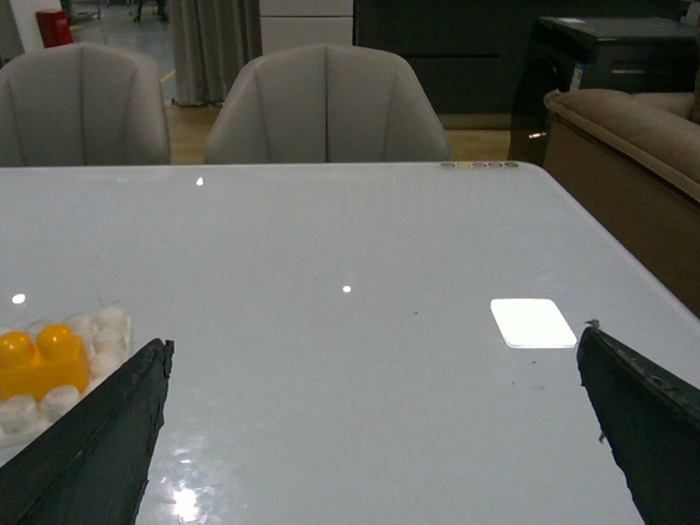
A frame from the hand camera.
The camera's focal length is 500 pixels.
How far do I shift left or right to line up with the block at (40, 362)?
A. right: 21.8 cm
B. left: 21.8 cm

B

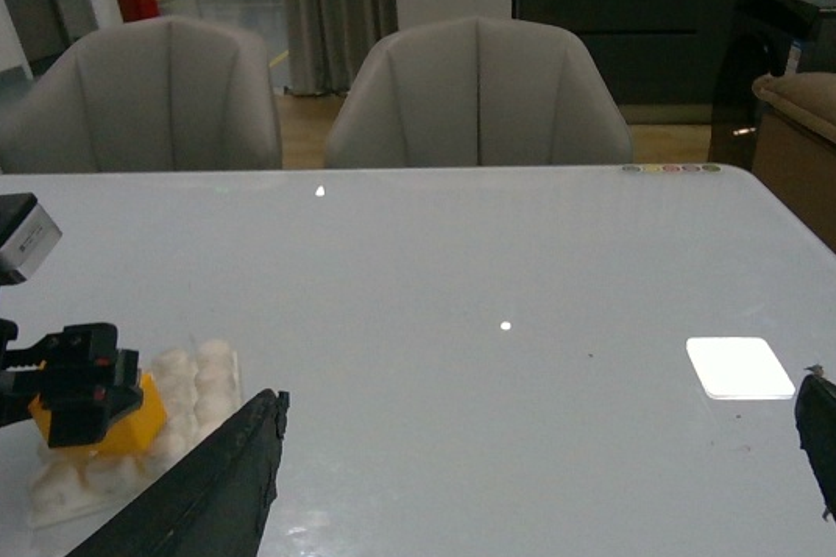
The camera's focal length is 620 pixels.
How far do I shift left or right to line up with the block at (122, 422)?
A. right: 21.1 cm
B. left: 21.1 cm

B

